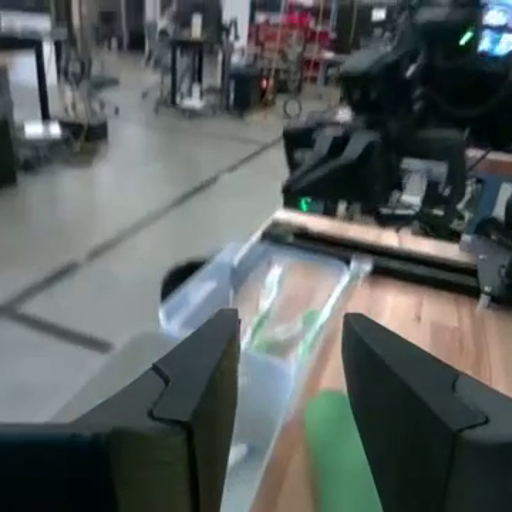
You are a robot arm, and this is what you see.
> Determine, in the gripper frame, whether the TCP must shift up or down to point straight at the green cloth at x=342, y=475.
down
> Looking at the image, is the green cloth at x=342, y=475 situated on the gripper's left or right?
right
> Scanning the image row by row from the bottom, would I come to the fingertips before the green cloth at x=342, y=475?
no
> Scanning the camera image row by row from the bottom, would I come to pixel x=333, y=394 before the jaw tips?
yes
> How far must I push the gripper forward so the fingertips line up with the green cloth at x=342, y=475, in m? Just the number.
0.171
